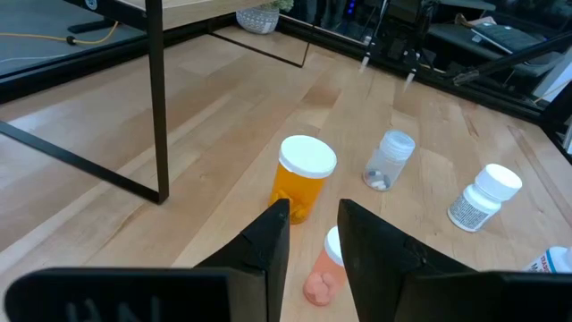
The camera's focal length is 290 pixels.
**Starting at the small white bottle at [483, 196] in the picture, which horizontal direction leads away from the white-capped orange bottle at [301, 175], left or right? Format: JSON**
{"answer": "right"}

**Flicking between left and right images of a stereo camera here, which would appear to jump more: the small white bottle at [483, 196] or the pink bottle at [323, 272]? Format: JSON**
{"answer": "the pink bottle"}

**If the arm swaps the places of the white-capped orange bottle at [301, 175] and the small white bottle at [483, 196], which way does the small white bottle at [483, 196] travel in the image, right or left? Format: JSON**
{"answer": "left"}

